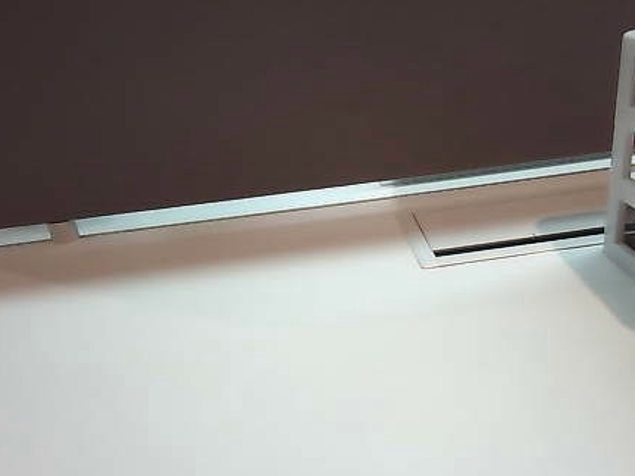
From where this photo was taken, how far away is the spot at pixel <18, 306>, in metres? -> 0.531 metres.
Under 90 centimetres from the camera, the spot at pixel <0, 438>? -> Yes.
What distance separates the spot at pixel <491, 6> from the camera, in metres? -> 0.549 metres.
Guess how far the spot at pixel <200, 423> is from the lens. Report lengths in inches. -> 14.6 inches.
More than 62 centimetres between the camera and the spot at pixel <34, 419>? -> No.
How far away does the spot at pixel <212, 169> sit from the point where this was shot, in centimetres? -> 60.4 centimetres.
